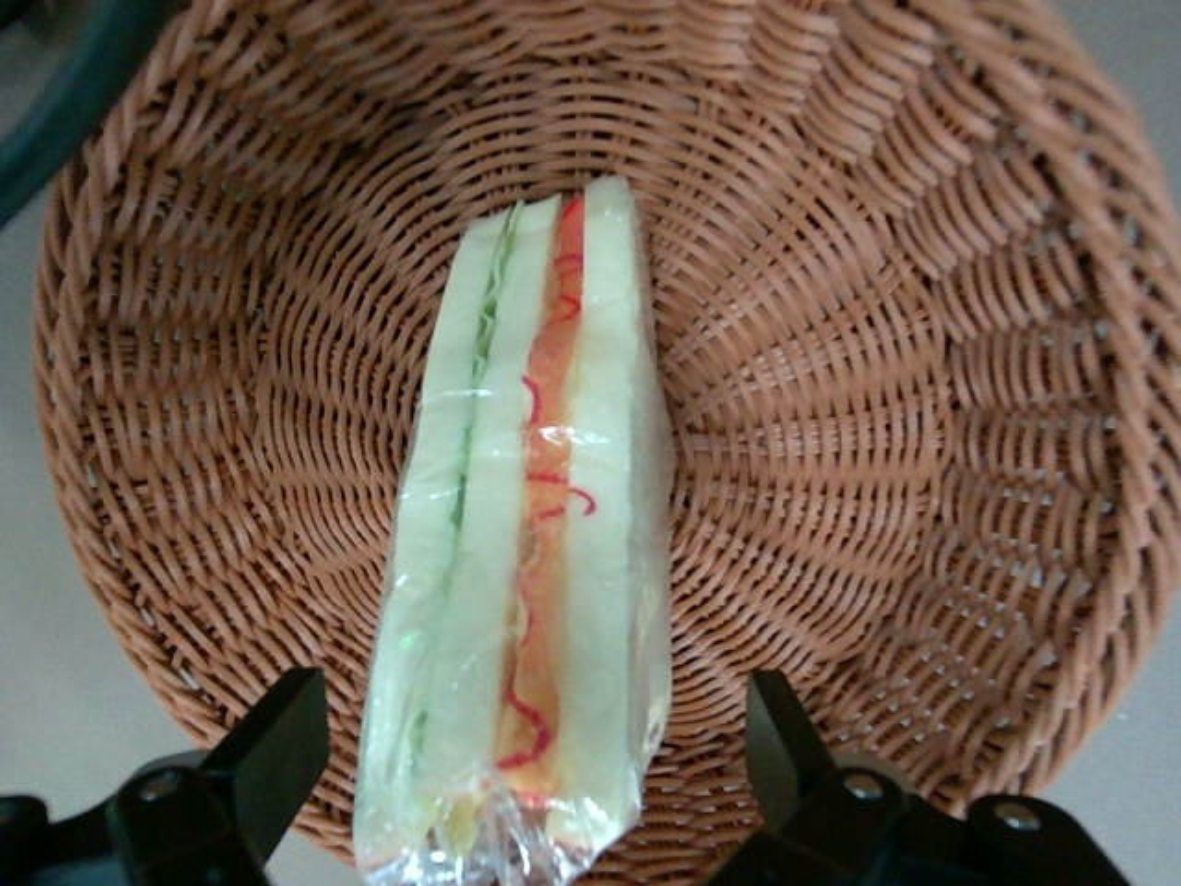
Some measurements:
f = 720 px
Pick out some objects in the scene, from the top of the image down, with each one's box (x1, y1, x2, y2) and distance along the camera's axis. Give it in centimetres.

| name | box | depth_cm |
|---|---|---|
| brown wicker basket | [35, 0, 1181, 882] | 18.7 |
| dark green round rim | [0, 0, 183, 227] | 21.4 |
| wrapped sandwich | [354, 177, 672, 884] | 12.3 |

